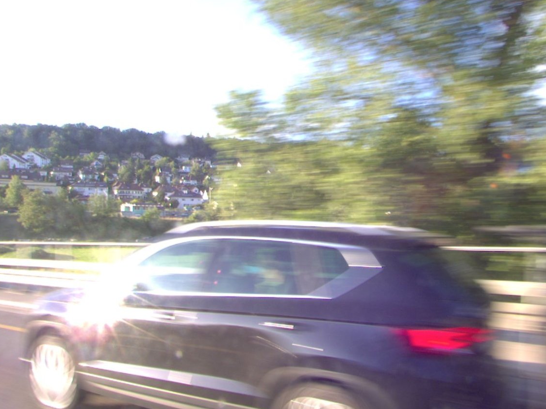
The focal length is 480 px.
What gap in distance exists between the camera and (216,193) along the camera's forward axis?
1899 centimetres

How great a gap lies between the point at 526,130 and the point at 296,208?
10.2 meters

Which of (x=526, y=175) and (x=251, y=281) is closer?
(x=251, y=281)

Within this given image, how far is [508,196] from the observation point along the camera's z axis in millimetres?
20123

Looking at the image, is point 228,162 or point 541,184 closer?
point 541,184

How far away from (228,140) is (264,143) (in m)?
1.36

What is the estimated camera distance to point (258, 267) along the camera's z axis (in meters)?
2.90

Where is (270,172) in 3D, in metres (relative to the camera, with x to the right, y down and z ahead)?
(-0.08, -1.22, 19.24)

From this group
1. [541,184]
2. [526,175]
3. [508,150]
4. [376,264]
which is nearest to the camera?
[376,264]

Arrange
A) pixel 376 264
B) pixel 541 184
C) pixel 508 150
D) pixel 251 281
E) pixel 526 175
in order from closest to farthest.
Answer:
pixel 376 264 → pixel 251 281 → pixel 541 184 → pixel 526 175 → pixel 508 150

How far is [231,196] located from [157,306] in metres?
15.4

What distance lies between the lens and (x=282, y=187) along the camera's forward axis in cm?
1910

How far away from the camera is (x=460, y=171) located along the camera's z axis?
1913 cm

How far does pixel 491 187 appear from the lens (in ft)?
55.8

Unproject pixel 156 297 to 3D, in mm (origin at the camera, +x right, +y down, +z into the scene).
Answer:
(-839, 646, 3445)

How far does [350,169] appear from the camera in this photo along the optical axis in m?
16.0

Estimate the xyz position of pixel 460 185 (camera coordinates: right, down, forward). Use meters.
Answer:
(7.74, -0.73, 19.35)

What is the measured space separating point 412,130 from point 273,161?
7730mm

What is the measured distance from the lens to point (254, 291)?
3.07 m

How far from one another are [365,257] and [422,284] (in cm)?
36

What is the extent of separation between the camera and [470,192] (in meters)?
20.5

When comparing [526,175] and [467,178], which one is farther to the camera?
[467,178]

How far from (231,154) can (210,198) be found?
1.91m
